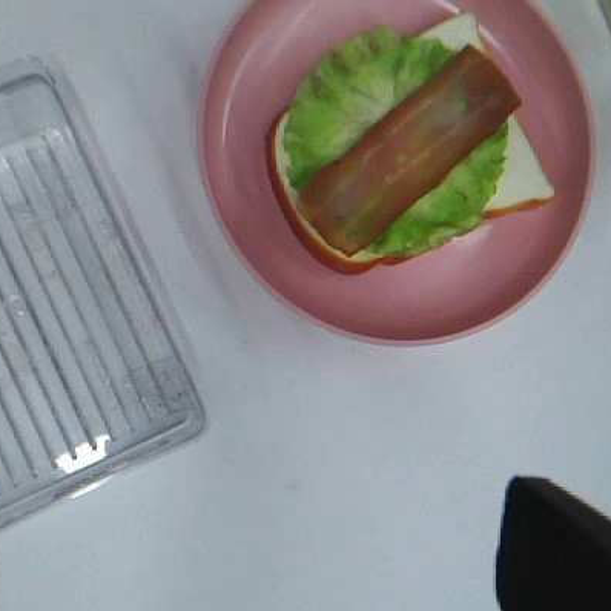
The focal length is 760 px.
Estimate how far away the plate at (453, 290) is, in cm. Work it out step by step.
Physical size ≈ 20.3 cm
Edges: (203, 171), (591, 171)
Size in pixels = 591 - 203 = 388 px
Depth = focal length * physical size / size in pixels = 760 * 20.3 / 388 = 39.8 cm
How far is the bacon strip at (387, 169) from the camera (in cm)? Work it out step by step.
Physical size ≈ 12.4 cm
Edges: (317, 231), (499, 72)
Size in pixels = sqrt((499 - 317)^2 + (231 - 72)^2) = 242 px
Depth = focal length * physical size / size in pixels = 760 * 12.4 / 242 = 38.9 cm
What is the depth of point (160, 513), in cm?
40.3
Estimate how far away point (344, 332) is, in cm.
38.7
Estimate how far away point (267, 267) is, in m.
0.401
